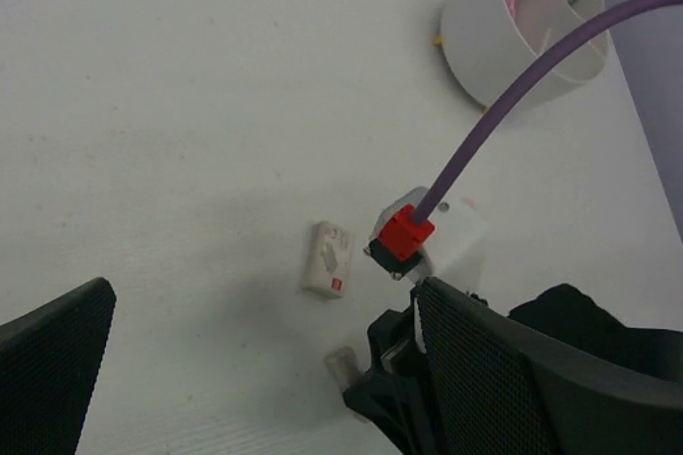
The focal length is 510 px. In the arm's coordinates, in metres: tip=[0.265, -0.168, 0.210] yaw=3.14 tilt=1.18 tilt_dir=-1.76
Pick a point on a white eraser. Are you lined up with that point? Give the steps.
White eraser: at (329, 257)
Spot straight below the gripper: (133, 351)
Offset right in the image ≈ 0.136 m
Offset up in the image ≈ 0.072 m
Image right, in the arm's axes = (cos(yaw), sin(yaw)) = (cos(3.14), sin(3.14)) = (-1.000, 0.002)
Image up, in the arm's axes = (-sin(yaw), cos(yaw)) = (-0.002, -1.000)
Move = offset right · image right + offset up · image up = 0.136 · (-1.000, 0.002) + 0.072 · (-0.002, -1.000) = (-0.136, -0.072) m
New position = tip + move = (0.265, -0.168) + (-0.136, -0.072) = (0.129, -0.240) m
Distance to move = √((-0.136)² + (-0.072)²) = 0.154 m
Lined up (within 0.02 m)? 0.154 ≥ 0.02, so no
